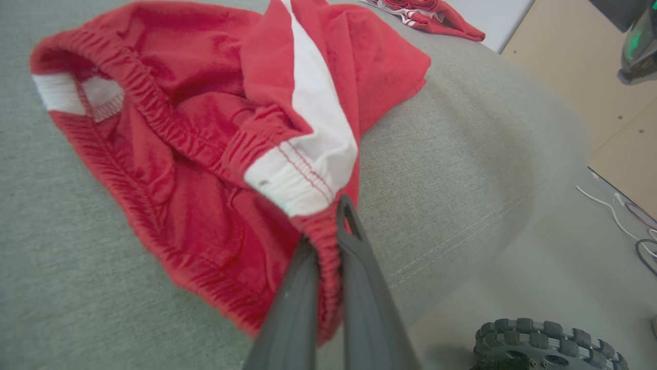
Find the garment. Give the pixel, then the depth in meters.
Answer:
(205,129), 0.148 meters

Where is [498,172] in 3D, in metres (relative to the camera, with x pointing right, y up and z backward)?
(0.163, 0.023, -0.234)

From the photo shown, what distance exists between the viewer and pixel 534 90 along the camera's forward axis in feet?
1.311

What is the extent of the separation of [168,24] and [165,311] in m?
0.173

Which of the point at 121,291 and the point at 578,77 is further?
the point at 578,77

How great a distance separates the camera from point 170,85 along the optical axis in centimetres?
14.8

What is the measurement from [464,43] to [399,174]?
0.409m

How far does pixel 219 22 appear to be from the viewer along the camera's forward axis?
17.2cm

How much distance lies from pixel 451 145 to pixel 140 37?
0.247m

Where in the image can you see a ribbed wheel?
(544, 344)

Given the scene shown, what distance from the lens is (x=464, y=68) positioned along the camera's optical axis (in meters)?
0.350

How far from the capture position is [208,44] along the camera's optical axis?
0.531 feet

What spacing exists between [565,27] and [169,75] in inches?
58.08

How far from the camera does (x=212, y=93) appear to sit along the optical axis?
155mm

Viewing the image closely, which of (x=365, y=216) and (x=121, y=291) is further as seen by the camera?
(x=365, y=216)

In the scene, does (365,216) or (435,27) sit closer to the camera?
(365,216)

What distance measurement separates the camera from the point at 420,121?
0.749 feet

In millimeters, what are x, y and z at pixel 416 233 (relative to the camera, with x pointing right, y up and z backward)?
(61, -26, -173)

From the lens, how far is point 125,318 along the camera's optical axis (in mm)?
98
